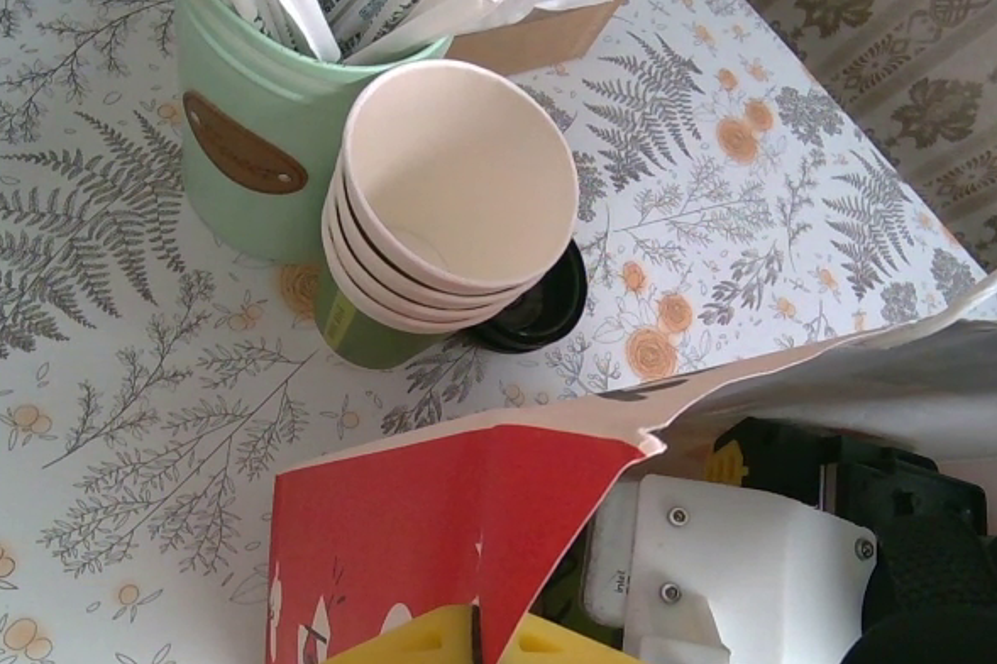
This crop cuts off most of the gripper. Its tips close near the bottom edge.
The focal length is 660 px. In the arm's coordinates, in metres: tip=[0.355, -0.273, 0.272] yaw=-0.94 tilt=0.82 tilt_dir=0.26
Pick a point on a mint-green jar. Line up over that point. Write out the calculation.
Mint-green jar: pixel (249, 87)
Where the gripper would land: (292, 619)
Error right in the image ≈ -0.041 m
Error up in the image ≈ 0.186 m
Image right, in the arm's axes = (cos(yaw), sin(yaw)) = (cos(-0.94), sin(-0.94)) = (0.590, -0.808)
Image up, in the arm's axes = (-sin(yaw), cos(yaw)) = (0.808, 0.590)
Move = error right × image right + error up × image up = -0.041 × (0.590, -0.808) + 0.186 × (0.808, 0.590) = (0.126, 0.143) m
Target = tip + move = (0.355, -0.273) + (0.126, 0.143) = (0.481, -0.130) m
Length of the move = √(0.126² + 0.143²) = 0.191 m
Lined up already (within 0.02 m)? 0.191 ≥ 0.02, so no
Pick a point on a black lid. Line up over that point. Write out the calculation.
Black lid: pixel (542, 315)
Where the gripper would land: (292, 619)
Error right in the image ≈ 0.130 m
Error up in the image ≈ 0.168 m
Image right, in the arm's axes = (cos(yaw), sin(yaw)) = (cos(-0.94), sin(-0.94)) = (0.590, -0.808)
Image up, in the arm's axes = (-sin(yaw), cos(yaw)) = (0.808, 0.590)
Move = error right × image right + error up × image up = 0.130 × (0.590, -0.808) + 0.168 × (0.808, 0.590) = (0.212, -0.006) m
Target = tip + move = (0.355, -0.273) + (0.212, -0.006) = (0.567, -0.279) m
Length of the move = √(0.212² + (-0.006)²) = 0.212 m
Lined up already (within 0.02 m)? 0.212 ≥ 0.02, so no
